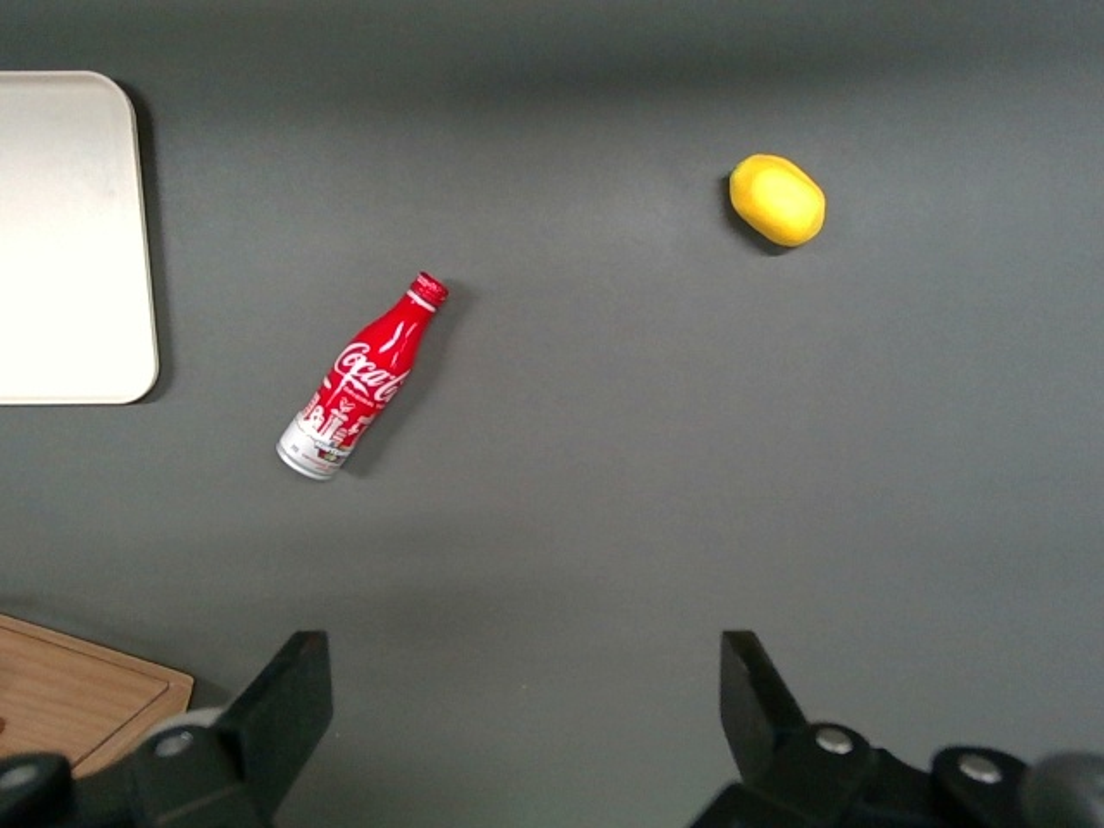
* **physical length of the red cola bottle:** 202 millimetres
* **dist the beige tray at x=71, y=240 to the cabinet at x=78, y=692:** 385 millimetres
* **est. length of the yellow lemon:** 86 millimetres
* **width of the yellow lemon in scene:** 58 millimetres
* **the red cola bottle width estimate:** 54 millimetres
